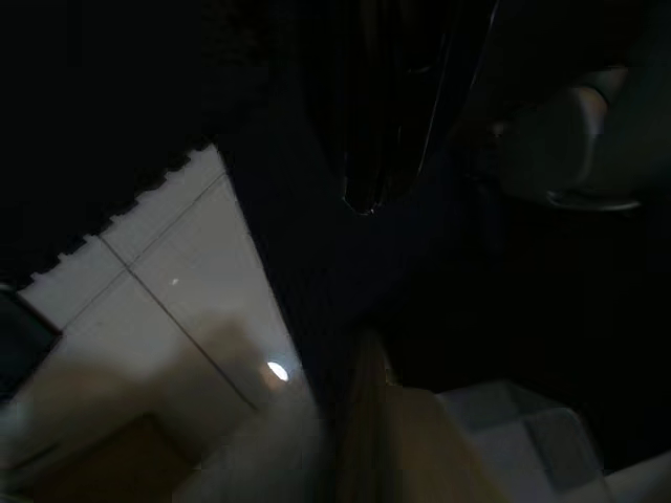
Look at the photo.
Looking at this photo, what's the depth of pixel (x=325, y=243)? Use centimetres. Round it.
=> Close to 63cm.
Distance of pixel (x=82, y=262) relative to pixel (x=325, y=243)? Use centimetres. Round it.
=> Close to 39cm.
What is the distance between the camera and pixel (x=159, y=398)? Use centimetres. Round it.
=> 66cm.
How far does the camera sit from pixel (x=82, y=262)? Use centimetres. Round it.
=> That's 65cm.
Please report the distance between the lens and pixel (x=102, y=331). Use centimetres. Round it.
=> Somewhere near 65cm.
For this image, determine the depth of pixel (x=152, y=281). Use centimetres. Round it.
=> It's 65cm away.
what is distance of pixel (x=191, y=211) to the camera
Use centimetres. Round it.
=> Depth: 66cm.
